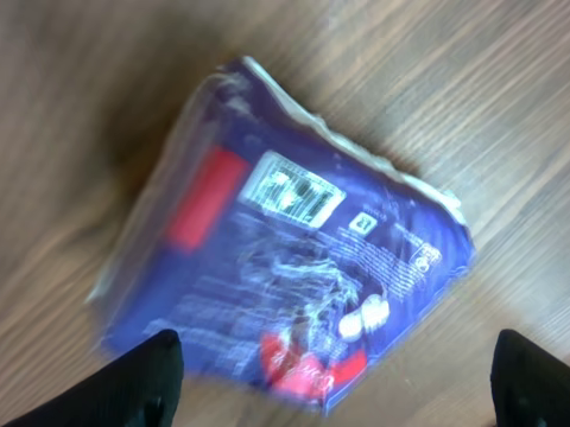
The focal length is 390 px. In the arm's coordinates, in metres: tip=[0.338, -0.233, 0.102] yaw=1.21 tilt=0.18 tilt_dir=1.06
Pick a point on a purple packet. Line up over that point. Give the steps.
Purple packet: at (293, 253)
Going straight down, the gripper lands at: (303, 245)
Gap right in the image ≈ -0.004 m
Gap up in the image ≈ -0.004 m
Image right, in the arm's axes = (cos(yaw), sin(yaw)) = (cos(1.21), sin(1.21)) = (0.353, 0.936)
Image up, in the arm's axes = (-sin(yaw), cos(yaw)) = (-0.936, 0.353)
Move = gap right × image right + gap up × image up = -0.004 × (0.353, 0.936) + (-0.004) × (-0.936, 0.353) = (0.002, -0.005) m
Target = tip + move = (0.338, -0.233) + (0.002, -0.005) = (0.340, -0.238) m
Distance to move = √(0.002² + (-0.005)²) = 0.005 m
Already lined up (within 0.02 m)? 0.005 < 0.02, so yes
